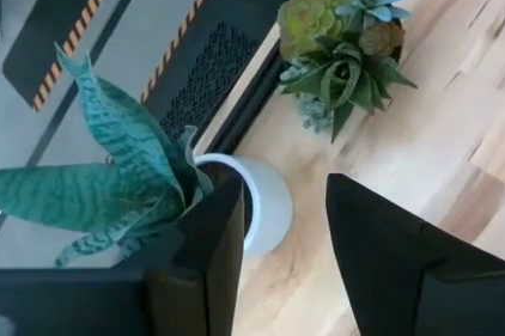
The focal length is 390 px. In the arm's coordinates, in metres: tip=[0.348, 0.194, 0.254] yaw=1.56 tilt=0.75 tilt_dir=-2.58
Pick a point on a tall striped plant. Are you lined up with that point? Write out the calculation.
Tall striped plant: pixel (262, 206)
Going straight down, the gripper lands at: (398, 215)
Error right in the image ~ -0.100 m
Error up in the image ~ 0.008 m
Image right, in the arm's axes = (cos(yaw), sin(yaw)) = (cos(1.56), sin(1.56)) = (0.011, 1.000)
Image up, in the arm's axes = (-sin(yaw), cos(yaw)) = (-1.000, 0.011)
Move = error right * image right + error up * image up = -0.100 * (0.011, 1.000) + 0.008 * (-1.000, 0.011) = (-0.009, -0.100) m
Goal = tip + move = (0.348, 0.194) + (-0.009, -0.100) = (0.339, 0.094) m
Length of the move = sqrt((-0.009)**2 + (-0.100)**2) = 0.100 m
Lined up (within 0.02 m)? 0.100 >= 0.02, so no
